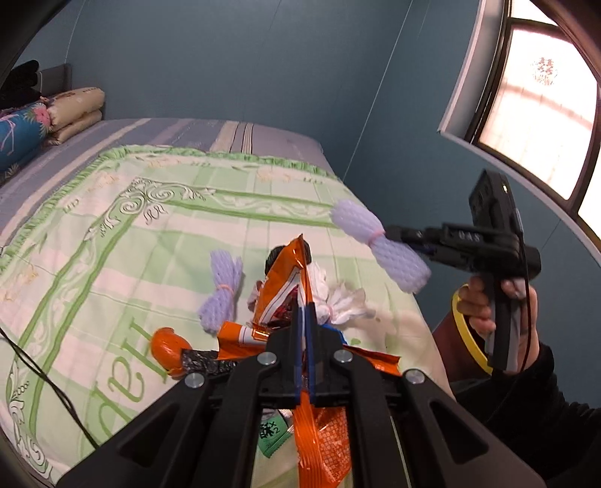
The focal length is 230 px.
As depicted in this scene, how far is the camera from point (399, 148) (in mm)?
1091

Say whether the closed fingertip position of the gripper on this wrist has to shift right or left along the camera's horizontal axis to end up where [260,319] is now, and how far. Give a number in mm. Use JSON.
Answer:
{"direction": "left", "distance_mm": 26}

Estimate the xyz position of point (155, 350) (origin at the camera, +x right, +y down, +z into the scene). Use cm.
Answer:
(-16.8, 11.0, 21.2)

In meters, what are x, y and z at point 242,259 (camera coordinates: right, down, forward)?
(-0.101, 0.007, 0.398)

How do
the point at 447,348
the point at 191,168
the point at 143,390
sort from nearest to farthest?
the point at 143,390 → the point at 447,348 → the point at 191,168

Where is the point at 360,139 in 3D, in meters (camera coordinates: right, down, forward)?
(0.453, -0.875, 1.543)

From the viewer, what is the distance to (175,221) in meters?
0.42

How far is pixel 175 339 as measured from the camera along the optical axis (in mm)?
230

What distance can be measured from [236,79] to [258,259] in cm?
145.7

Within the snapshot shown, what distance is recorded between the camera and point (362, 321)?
343 millimetres

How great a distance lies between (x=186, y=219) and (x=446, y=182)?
918 mm

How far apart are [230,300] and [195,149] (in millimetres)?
782

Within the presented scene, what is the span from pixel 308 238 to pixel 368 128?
137.5cm

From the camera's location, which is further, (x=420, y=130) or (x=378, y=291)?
(x=420, y=130)

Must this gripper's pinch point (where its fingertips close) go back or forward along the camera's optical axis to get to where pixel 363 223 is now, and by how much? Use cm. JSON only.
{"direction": "forward", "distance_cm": 13.0}

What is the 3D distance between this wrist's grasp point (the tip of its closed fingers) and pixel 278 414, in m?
0.13

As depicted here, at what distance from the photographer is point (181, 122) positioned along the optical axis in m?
1.17

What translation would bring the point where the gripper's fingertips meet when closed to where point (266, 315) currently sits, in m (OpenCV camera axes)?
(-0.021, 0.004, 0.012)

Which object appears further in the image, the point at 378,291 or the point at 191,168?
the point at 191,168

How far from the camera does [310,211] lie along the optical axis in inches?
21.63

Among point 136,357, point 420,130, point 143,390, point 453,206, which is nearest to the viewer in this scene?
point 143,390

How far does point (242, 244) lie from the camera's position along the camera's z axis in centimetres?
42.5

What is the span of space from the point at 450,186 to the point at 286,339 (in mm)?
936

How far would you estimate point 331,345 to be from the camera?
9.0 centimetres

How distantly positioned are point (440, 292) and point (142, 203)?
3.230 ft

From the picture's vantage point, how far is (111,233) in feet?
1.11

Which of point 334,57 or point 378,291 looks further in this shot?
point 334,57
